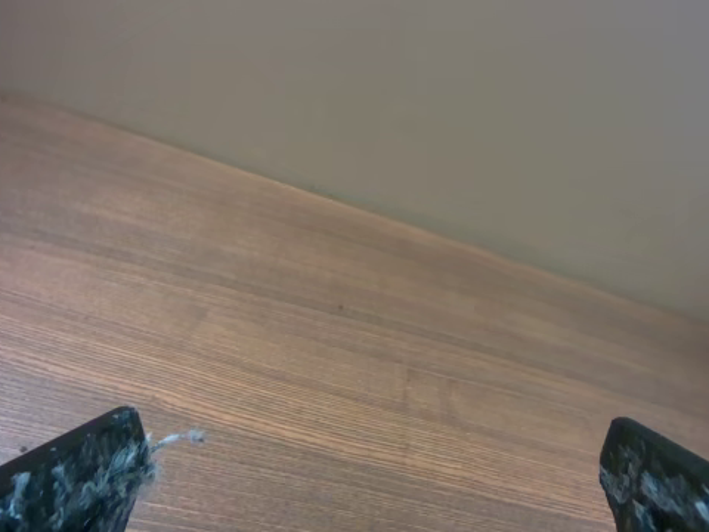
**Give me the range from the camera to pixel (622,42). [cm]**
I'd say 51.9 cm.

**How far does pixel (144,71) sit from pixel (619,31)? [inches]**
It comes to 21.6 in.

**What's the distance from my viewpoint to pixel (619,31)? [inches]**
20.3 in.

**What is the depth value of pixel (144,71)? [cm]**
57.9 cm, roughly.

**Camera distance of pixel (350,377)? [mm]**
Looks like 362 mm.

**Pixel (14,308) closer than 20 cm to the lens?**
No.

